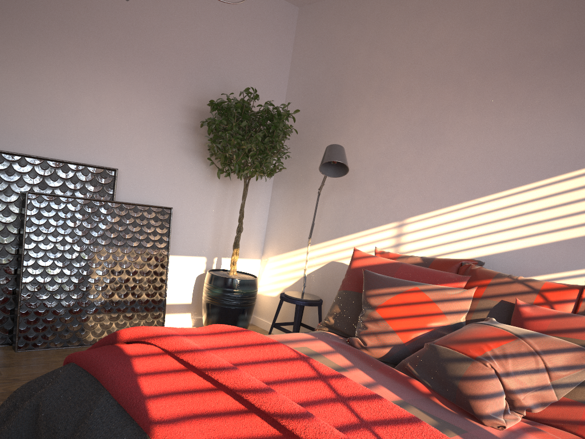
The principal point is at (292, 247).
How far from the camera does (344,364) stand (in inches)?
87.5

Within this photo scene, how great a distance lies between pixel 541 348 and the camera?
200 centimetres

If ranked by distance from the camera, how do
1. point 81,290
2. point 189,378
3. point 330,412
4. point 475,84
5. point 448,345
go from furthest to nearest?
1. point 81,290
2. point 475,84
3. point 448,345
4. point 189,378
5. point 330,412

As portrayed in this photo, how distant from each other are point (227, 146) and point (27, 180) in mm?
1414

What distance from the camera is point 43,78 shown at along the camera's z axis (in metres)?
3.30

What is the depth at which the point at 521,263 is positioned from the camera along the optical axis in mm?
2934

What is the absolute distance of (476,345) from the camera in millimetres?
2060

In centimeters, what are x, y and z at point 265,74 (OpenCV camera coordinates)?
(-23, -151, 442)

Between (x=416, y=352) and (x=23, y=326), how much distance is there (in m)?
2.46

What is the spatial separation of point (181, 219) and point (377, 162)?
1.63 meters

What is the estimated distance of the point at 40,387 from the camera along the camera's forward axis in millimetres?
2002

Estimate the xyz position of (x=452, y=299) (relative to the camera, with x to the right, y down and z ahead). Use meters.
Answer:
(0.83, 0.27, 2.62)

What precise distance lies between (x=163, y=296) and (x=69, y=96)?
156cm

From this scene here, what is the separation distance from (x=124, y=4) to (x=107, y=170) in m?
1.17

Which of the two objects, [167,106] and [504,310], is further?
[167,106]

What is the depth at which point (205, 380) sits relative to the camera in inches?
69.7

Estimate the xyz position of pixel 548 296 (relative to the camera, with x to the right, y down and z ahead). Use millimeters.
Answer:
(1278, 247, 2524)

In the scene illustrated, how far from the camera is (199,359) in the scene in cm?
173

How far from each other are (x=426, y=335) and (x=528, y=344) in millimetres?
538

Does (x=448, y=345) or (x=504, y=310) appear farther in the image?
(x=504, y=310)

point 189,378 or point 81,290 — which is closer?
point 189,378

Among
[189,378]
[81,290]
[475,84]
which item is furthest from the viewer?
[81,290]

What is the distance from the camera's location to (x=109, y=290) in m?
3.59
